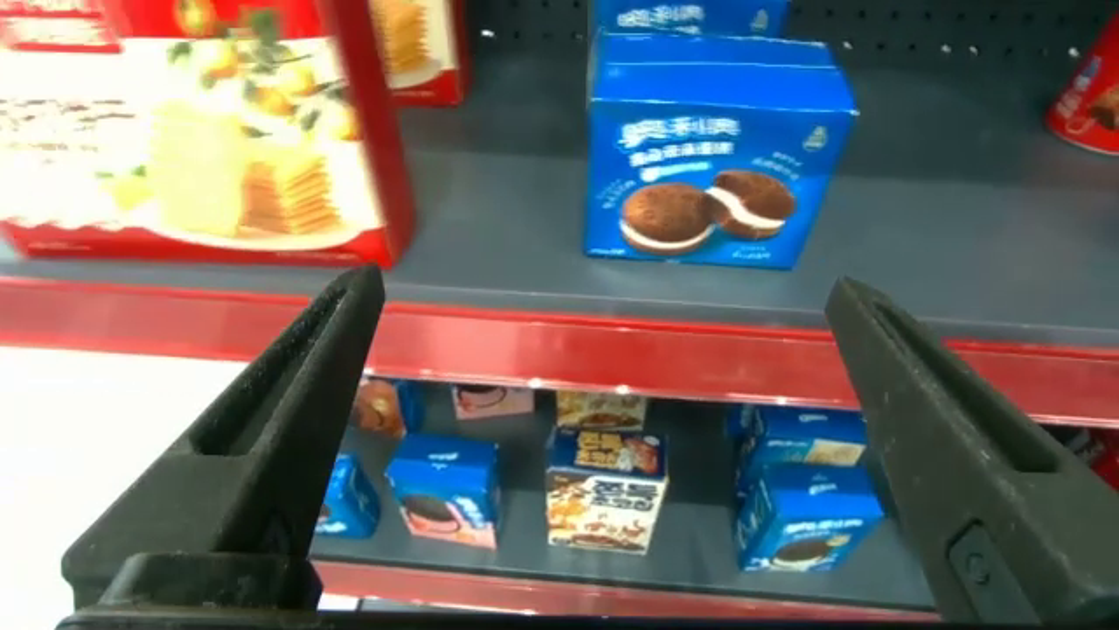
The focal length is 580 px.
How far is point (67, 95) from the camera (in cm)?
23.4
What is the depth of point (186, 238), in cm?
28.9
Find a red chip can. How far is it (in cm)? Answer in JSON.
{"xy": [1081, 119], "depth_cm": 38.3}
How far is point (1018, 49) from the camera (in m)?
0.454
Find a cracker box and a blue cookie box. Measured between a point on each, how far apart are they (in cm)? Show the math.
Cracker box: pixel (607, 466), depth ≈ 50.5 cm
Blue cookie box: pixel (813, 501), depth ≈ 51.0 cm
Offset across the image ≈ 18.7 cm
Depth offset = 51.0 − 50.5 = 0.5 cm
Distance = √(offset across the image² + depth offset²) = √(18.7² + 0.5²) = 18.7 cm
